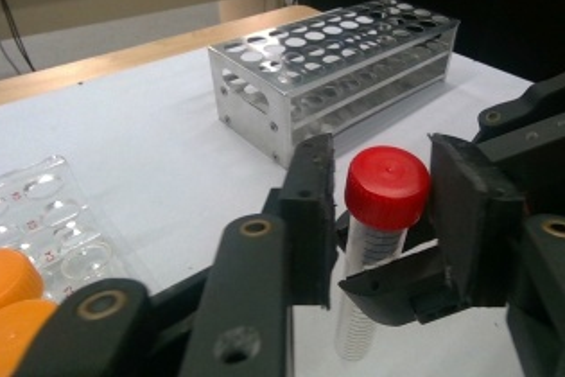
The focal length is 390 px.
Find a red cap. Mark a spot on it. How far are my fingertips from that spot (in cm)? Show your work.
Where the fingertips would meet: pixel (376, 168), depth ~ 11.2 cm
Red cap: pixel (388, 176), depth ~ 9.9 cm
Forward = object depth - fingertip depth = 9.9 - 11.2 = -1.3 cm
Right of the fingertips ~ 0.2 cm
Down from the fingertips ~ 0.2 cm
Straight-line distance = sqrt(forward**2 + right**2 + down**2) = sqrt((-1.3)**2 + 0.2**2 + 0.2**2) = 1.3 cm
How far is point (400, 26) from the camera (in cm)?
39.1
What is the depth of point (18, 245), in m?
0.171
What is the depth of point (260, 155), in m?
0.338
